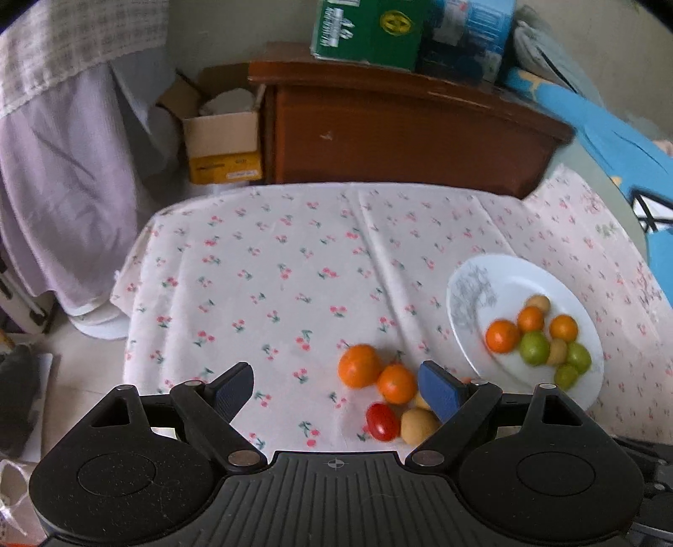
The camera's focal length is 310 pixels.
The range from the camera to the spot at (517, 197) is 460 millimeters.
From where the picture was taken, the spot at (258, 301) is about 266 millimeters away.
Checking the spot at (536, 152) against the spot at (503, 359), the farther from the camera turns out to be the spot at (536, 152).
The distance of the spot at (258, 301) from the spot at (398, 274) is about 136 millimeters.
The spot at (398, 274) has a depth from the camera of 304 millimeters.
